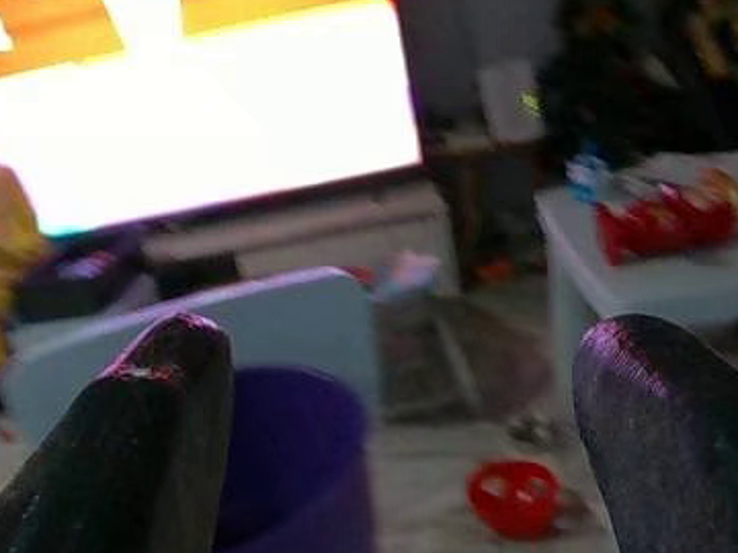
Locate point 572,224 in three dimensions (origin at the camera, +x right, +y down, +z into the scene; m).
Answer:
(0.302, -0.078, 1.261)

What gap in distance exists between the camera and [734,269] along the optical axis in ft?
3.324

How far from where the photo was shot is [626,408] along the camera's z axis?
8.9 cm

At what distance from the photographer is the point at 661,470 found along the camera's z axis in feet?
0.264

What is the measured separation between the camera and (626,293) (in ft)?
3.327

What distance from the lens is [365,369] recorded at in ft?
2.914

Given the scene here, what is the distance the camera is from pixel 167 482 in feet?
0.220

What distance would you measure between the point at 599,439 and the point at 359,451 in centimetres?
52.3

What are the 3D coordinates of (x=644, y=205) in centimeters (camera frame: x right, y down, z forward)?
(34.8, -9.0, 107.4)

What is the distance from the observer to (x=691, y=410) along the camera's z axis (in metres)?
0.075

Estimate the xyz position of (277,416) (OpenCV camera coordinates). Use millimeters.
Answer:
(-90, 136, 808)

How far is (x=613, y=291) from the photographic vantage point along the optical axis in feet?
3.379

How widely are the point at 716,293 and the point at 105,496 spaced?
1.003 metres

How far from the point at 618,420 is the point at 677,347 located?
0.40 inches

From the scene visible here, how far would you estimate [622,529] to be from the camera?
9.3 centimetres
